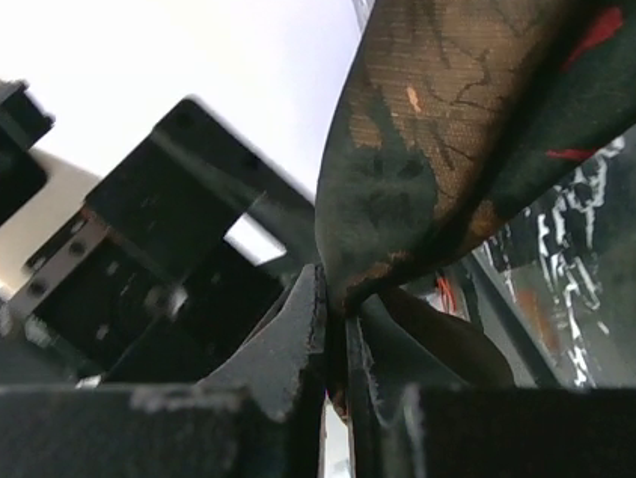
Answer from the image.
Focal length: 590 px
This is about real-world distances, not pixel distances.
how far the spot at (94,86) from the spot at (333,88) Roughly 28.8 centimeters
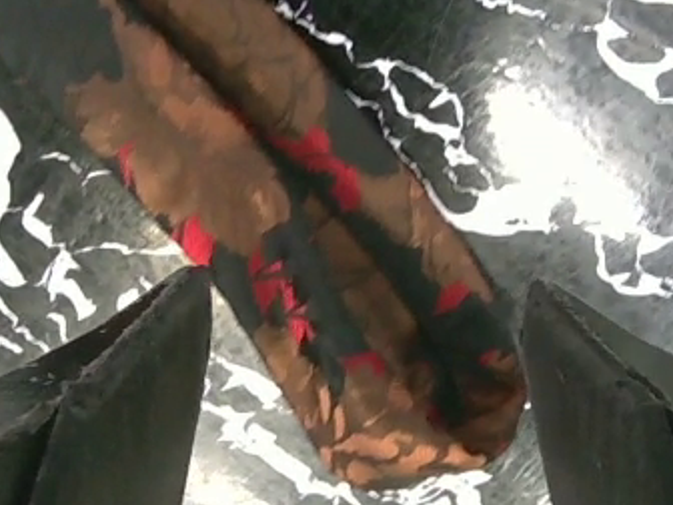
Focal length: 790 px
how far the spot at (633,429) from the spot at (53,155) Roughly 15.6 centimeters
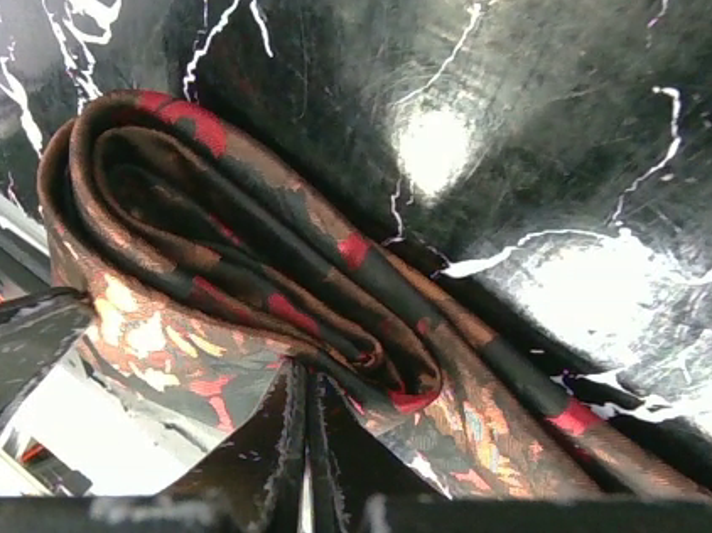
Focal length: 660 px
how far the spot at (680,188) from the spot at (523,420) Roughly 6.0 centimeters
